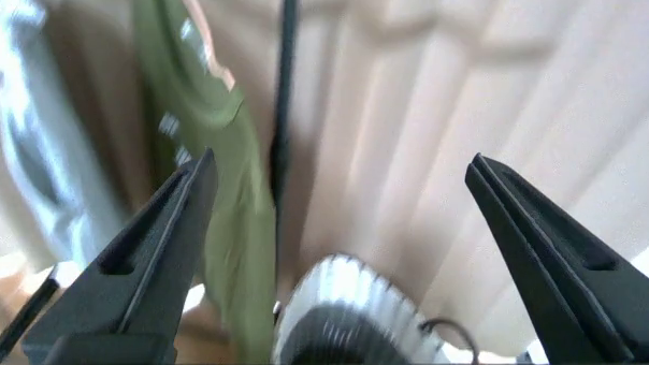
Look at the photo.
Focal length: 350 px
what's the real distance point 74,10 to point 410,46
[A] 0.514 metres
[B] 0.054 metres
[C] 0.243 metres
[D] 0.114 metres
A
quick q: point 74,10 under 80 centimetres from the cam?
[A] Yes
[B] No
A
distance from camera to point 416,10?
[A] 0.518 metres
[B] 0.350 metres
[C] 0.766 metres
A
